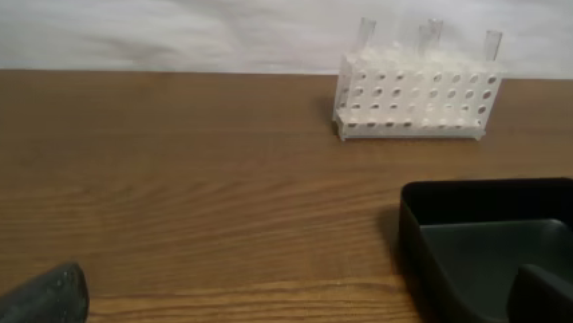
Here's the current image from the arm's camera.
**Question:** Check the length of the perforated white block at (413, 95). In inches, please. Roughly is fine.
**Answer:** A ruler laid along the perforated white block at (413, 95) would read about 7 in.

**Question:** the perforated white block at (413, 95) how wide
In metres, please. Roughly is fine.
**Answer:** The breadth of the perforated white block at (413, 95) is about 0.10 m.

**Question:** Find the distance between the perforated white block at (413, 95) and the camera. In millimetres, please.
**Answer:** The camera is separated from the perforated white block at (413, 95) by 486 mm.

